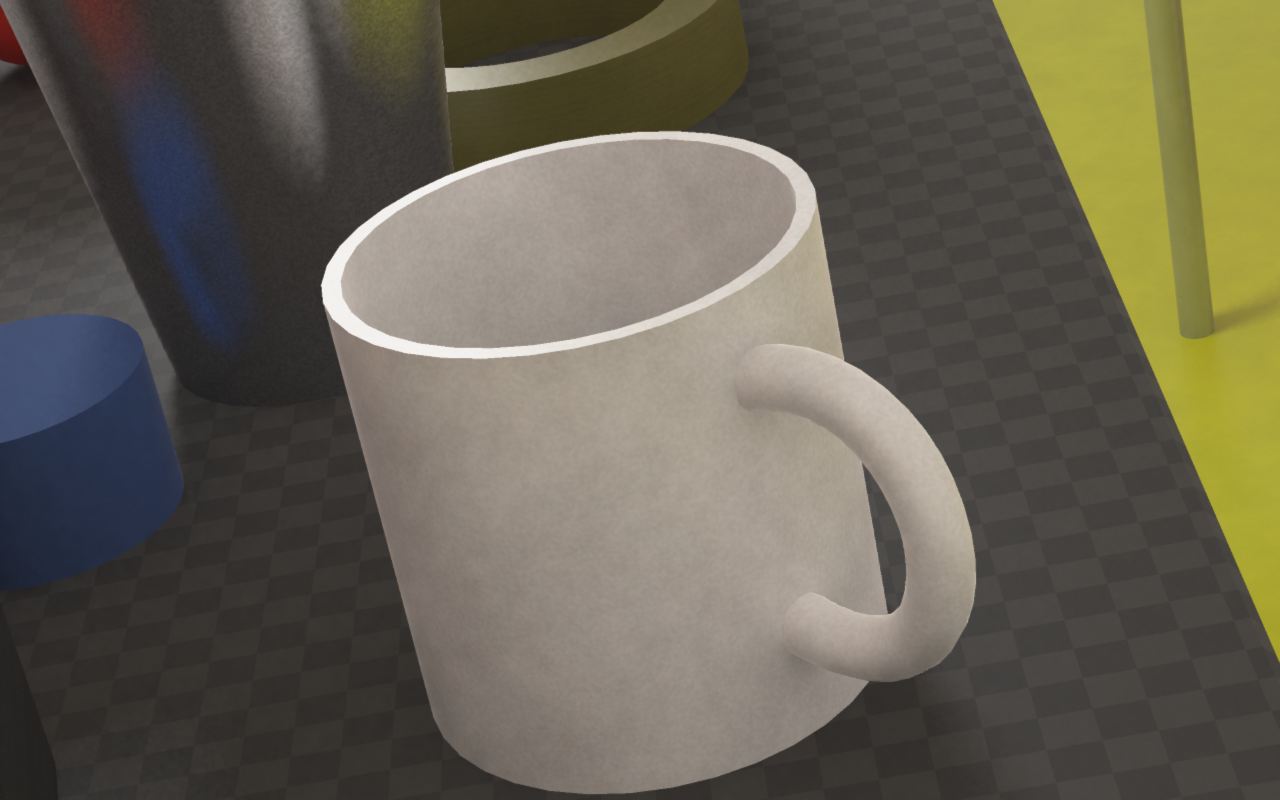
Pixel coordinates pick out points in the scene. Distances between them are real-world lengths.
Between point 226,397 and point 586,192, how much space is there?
140mm

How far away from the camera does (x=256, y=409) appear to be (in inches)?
22.91

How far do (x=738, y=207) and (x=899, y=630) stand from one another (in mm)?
85

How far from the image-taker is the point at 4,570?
532 mm

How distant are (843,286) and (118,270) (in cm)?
18.1

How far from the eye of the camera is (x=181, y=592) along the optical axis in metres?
0.521

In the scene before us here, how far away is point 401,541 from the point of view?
440 millimetres

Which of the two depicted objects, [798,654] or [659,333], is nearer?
[659,333]

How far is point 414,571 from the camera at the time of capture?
0.440 meters

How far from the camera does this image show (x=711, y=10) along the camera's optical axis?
2.202ft

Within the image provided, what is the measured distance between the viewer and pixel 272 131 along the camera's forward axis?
0.545 meters

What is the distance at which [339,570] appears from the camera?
517 mm

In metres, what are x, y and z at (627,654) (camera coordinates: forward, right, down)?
(0.428, -0.002, 0.038)

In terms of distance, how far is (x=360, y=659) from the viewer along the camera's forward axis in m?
0.489

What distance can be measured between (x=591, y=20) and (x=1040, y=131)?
0.151 m

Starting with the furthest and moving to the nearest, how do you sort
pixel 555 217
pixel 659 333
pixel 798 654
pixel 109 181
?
pixel 109 181
pixel 555 217
pixel 798 654
pixel 659 333

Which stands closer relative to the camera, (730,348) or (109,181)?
(730,348)

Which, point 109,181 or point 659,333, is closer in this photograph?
point 659,333

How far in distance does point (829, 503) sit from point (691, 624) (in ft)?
0.097

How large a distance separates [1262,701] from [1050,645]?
0.124 ft

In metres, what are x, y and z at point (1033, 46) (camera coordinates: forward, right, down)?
(2.883, 0.399, -0.359)

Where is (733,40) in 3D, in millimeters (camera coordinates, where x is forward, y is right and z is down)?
(684, 23, -87)

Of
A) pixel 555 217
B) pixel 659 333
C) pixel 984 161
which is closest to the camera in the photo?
pixel 659 333
